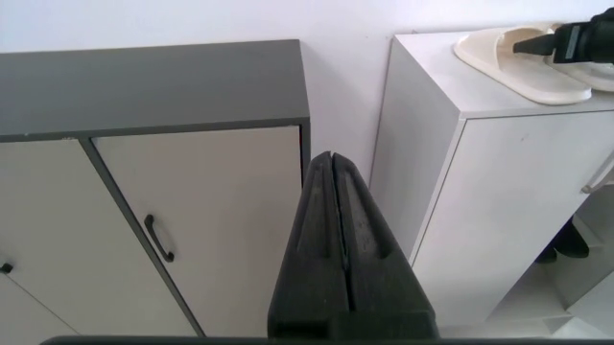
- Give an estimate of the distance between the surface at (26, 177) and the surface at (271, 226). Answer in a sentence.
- A string stretched from the surface at (26, 177) to the surface at (271, 226) would measure 26.4 cm.
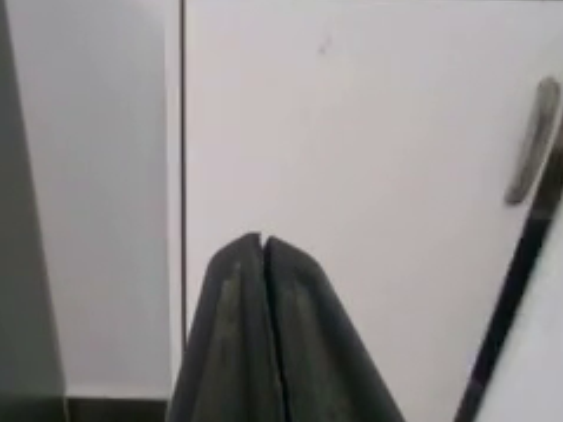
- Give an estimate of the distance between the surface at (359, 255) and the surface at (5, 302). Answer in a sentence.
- A string stretched from the surface at (359, 255) to the surface at (5, 302) would measure 30.4 cm.
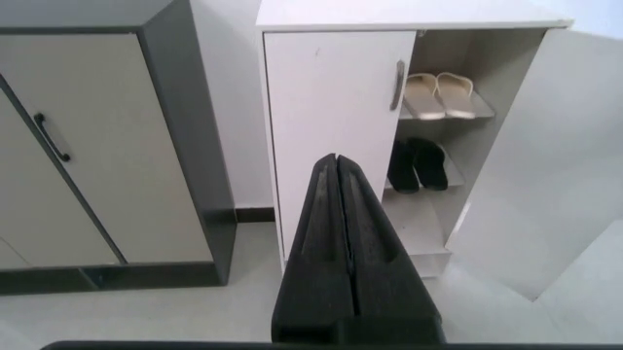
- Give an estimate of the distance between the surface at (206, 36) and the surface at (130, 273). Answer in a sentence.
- A string stretched from the surface at (206, 36) to the surface at (130, 273) would measure 58.7 cm.
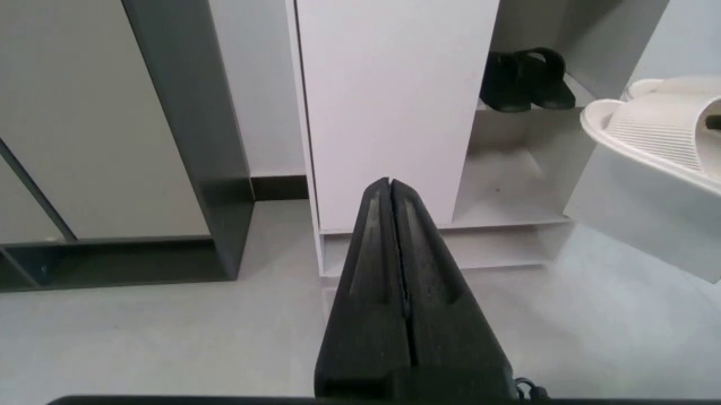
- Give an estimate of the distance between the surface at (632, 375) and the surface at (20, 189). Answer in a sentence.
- A string stretched from the surface at (632, 375) to the surface at (20, 189) would measure 86.9 cm.
